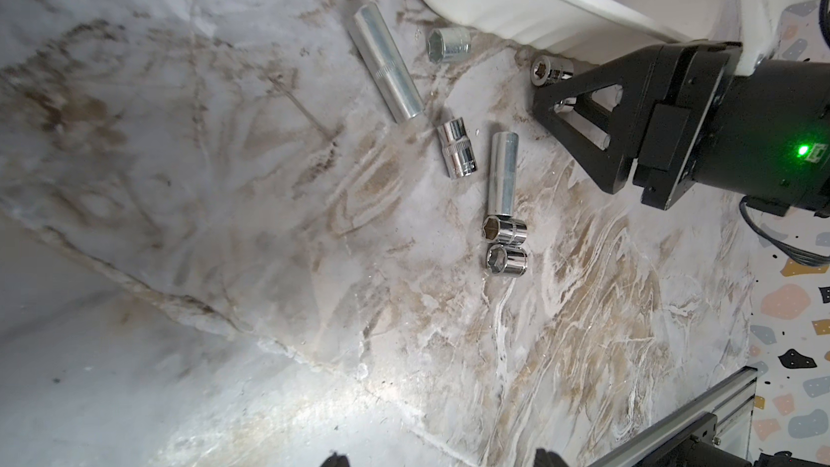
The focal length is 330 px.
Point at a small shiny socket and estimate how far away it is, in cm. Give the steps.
Position in the image: (507, 260)
Edges: (486, 258), (527, 261)
Span in pixels = √((527 − 486)² + (261 − 258)²) = 41 px
Physical span ≈ 2.6 cm
Distance from the camera = focal length × physical span / span in pixels = 330 × 2.6 / 41 = 20.9 cm
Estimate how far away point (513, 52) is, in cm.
21.7
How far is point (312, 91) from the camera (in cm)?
15.4
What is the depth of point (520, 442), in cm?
25.8
